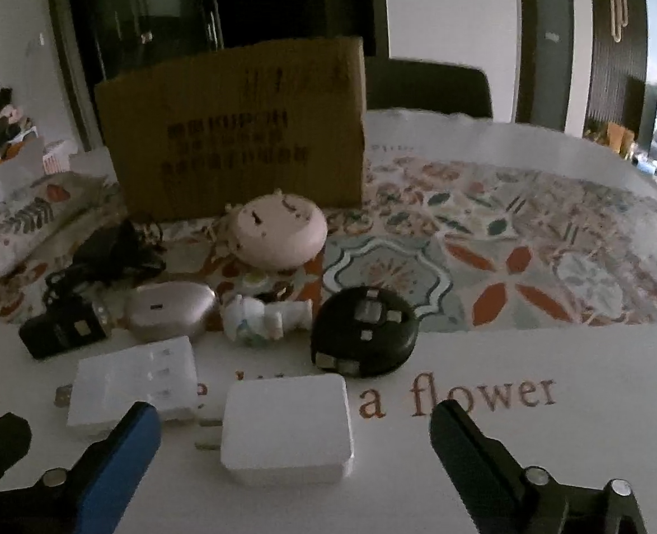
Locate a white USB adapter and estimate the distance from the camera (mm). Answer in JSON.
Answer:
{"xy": [135, 389], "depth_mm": 146}

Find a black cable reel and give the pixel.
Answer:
[364, 333]

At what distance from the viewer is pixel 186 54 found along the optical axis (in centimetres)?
130.3

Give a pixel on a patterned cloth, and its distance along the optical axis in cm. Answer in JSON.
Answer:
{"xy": [512, 257], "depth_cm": 25.1}

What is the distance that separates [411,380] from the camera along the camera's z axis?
0.169m

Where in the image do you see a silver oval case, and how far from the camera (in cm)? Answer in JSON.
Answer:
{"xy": [172, 310], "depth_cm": 17.7}

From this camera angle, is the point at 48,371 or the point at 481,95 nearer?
the point at 48,371

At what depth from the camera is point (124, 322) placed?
20.6 cm

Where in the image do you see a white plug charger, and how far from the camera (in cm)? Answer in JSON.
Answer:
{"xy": [289, 434], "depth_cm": 12.4}

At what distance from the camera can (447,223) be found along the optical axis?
0.953ft

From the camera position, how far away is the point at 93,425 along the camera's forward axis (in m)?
0.129

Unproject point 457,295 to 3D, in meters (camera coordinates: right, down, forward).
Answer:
(0.086, 0.017, 0.218)

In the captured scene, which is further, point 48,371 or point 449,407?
point 48,371

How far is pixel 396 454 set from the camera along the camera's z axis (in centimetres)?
13.7

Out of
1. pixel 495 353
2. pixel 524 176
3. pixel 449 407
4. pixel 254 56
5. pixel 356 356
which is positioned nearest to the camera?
pixel 449 407

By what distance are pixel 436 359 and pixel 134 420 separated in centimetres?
15.2

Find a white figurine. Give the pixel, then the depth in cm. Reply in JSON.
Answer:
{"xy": [264, 316], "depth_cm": 17.8}

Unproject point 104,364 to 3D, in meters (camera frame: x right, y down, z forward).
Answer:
(-0.124, 0.052, 0.157)

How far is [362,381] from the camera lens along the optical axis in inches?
6.65

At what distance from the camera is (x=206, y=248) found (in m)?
0.270

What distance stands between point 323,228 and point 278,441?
15.2cm

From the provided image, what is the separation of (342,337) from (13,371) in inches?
9.52

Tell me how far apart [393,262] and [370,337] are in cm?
9.7
